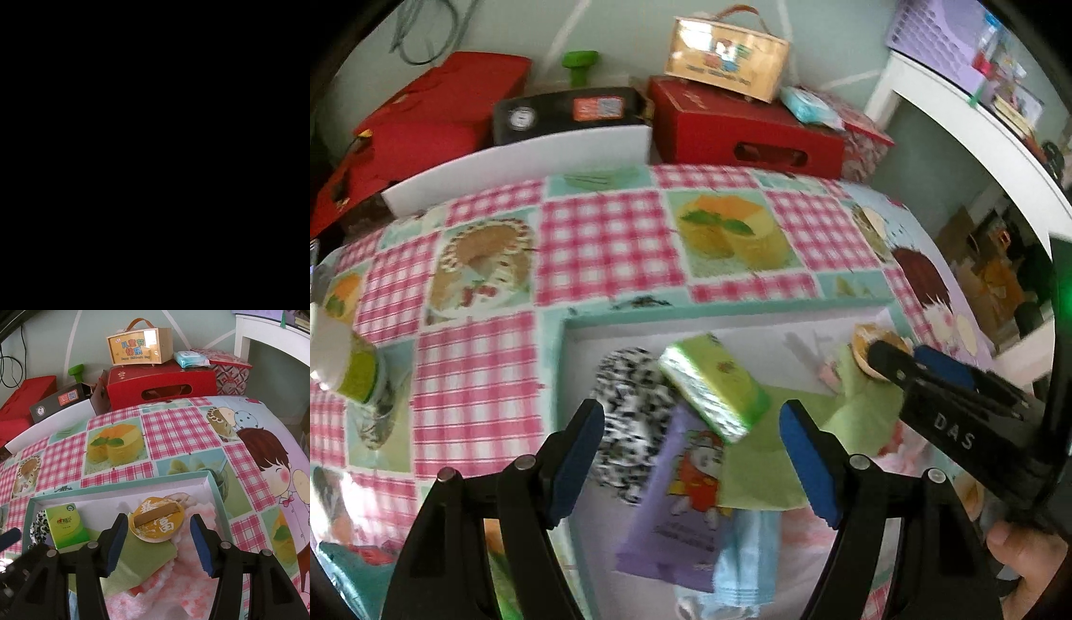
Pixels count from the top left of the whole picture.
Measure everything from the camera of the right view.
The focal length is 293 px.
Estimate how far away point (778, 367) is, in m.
0.211
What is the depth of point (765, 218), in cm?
29.0
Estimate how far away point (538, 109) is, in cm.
23.6
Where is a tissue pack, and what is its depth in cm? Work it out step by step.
Pixel: (712, 386)
Edge pixels: (677, 342), (754, 426)
Size in pixels = √((754 - 677)² + (426 - 342)²) = 114 px
Physical size ≈ 6.2 cm
Depth = focal length × physical size / size in pixels = 293 × 6.2 / 114 = 15.9 cm
